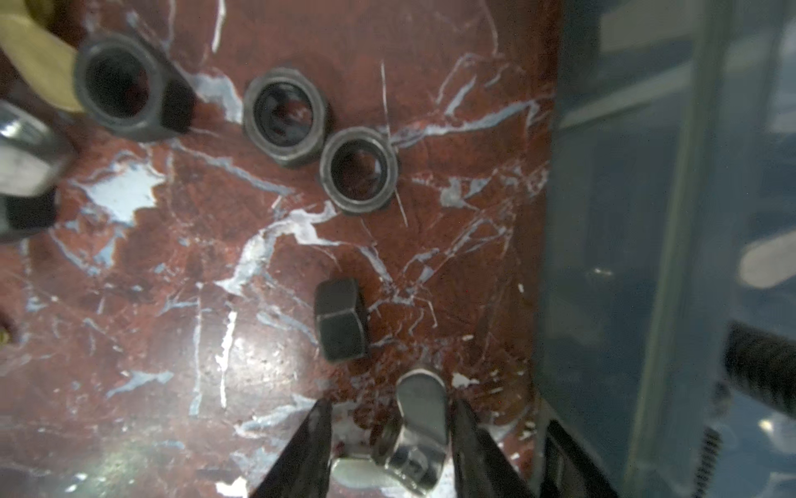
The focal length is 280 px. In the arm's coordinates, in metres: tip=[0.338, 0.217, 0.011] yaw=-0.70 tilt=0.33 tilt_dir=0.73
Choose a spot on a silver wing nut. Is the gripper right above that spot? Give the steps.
Silver wing nut: at (420, 410)
Spot straight below the gripper: (392, 409)
Gap right in the image ≈ 0.008 m
Gap up in the image ≈ 0.005 m
Image right, in the arm's axes = (cos(yaw), sin(yaw)) = (cos(-0.70), sin(-0.70)) = (0.765, -0.644)
Image up, in the arm's axes = (-sin(yaw), cos(yaw)) = (0.644, 0.765)
Move = gap right × image right + gap up × image up = 0.008 × (0.765, -0.644) + 0.005 × (0.644, 0.765) = (0.009, -0.001) m
Target = tip + move = (0.338, 0.217) + (0.009, -0.001) = (0.347, 0.216) m
Distance to move = √(0.009² + (-0.001)²) = 0.009 m
Lined up (within 0.02 m)? 0.009 < 0.02, so yes
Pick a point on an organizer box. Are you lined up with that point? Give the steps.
Organizer box: at (603, 258)
Spot straight below the gripper: (392, 409)
Gap right in the image ≈ 0.046 m
Gap up in the image ≈ 0.054 m
Image right, in the arm's axes = (cos(yaw), sin(yaw)) = (cos(-0.70), sin(-0.70)) = (0.765, -0.644)
Image up, in the arm's axes = (-sin(yaw), cos(yaw)) = (0.644, 0.765)
Move = gap right × image right + gap up × image up = 0.046 × (0.765, -0.644) + 0.054 × (0.644, 0.765) = (0.070, 0.012) m
Target = tip + move = (0.338, 0.217) + (0.070, 0.012) = (0.408, 0.229) m
Distance to move = √(0.070² + 0.012²) = 0.071 m
Lined up (within 0.02 m)? 0.071 ≥ 0.02, so no
